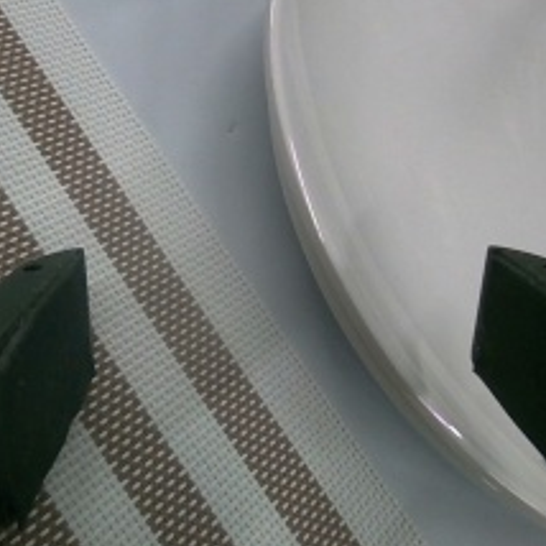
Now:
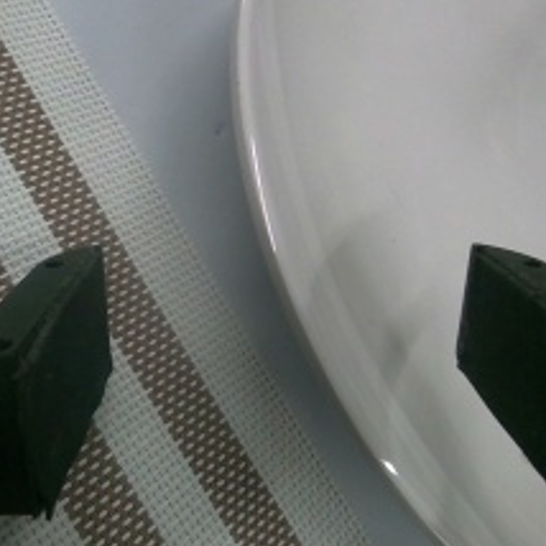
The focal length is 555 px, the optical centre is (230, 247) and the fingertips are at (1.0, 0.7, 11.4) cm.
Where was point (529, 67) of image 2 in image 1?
[531, 57]
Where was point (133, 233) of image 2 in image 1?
[160, 223]
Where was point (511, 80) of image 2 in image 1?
[515, 69]
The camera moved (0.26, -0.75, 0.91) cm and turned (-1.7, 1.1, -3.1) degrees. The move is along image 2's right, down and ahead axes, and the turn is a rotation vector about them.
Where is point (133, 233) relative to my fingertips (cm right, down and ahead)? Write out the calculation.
Match in image 1: (160, 223)
Lens distortion: small
Without the rotation = (160, 223) rotated by (1.7, -1.1, 3.1) degrees = (151, 202)
Disparity in y = 202 - 233 = -31 px
Pixels from centre = 202 - 247 = -45 px
Depth = (focal length * move down - pixels from centre * move ahead) / disparity = (555 * (-0.75) - (-45) * 0.91) / (-31) = (-416.25 - (-40.95)) / (-31) = -375.3 / (-31) = 12.1 cm
Right of the camera = (x - centre x) * depth / focal length = (133 - 230) * 12.1 / 555 = -2.1 cm
Down from the camera = (y - centre y) * depth / focal length = (233 - 247) * 12.1 / 555 = -0.3 cm
Offset = (right, down, depth) - fingertips = (-2.1, -0.3, 12.1) - (1.0, 0.7, 11.4) = (-3.1, -1.0, 0.7) cm
Between the fingers? maybe
